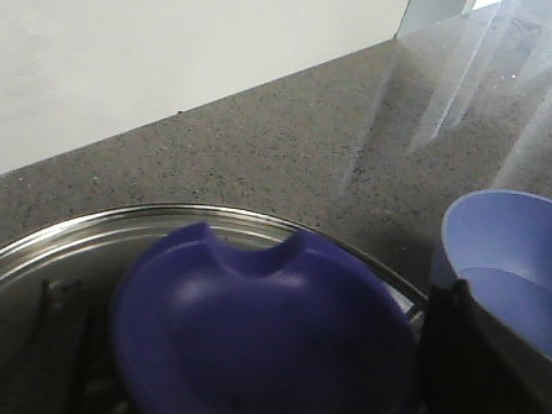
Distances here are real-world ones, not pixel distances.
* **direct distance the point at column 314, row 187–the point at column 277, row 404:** 38.4 centimeters.
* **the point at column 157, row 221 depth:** 20.2 centimeters.
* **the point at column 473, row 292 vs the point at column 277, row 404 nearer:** The point at column 277, row 404.
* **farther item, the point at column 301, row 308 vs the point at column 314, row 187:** The point at column 314, row 187.
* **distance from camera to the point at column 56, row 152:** 42.7 centimeters.
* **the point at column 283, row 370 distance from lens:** 10.5 centimeters.
